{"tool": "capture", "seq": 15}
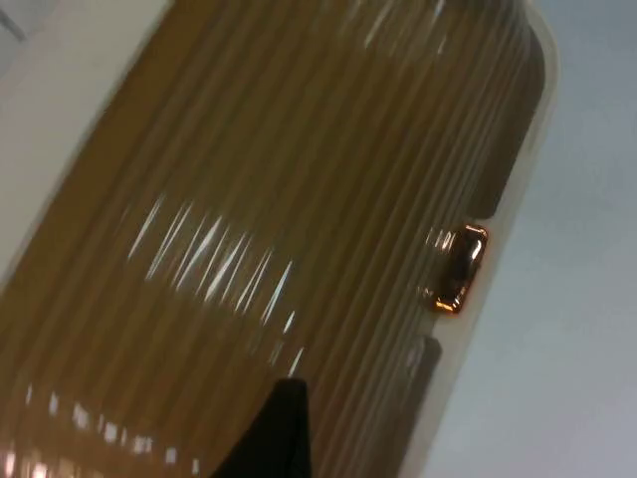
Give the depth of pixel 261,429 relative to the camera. 9.6 cm.
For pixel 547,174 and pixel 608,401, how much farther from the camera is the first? 6.4 cm.
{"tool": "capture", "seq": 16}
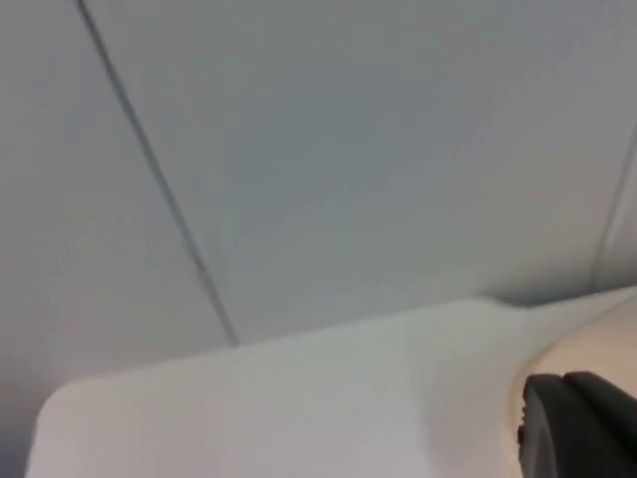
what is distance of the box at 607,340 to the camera 37.0 cm.
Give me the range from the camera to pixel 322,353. 65.4 cm.
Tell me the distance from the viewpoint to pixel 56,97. 41.5 cm.
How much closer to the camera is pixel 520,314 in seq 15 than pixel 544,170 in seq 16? 15.0 cm.
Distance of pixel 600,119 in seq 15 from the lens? 43.7 cm.
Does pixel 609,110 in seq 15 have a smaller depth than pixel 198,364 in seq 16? Yes.
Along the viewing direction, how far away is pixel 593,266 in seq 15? 39.8 cm.
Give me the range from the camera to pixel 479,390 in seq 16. 59.8 cm.
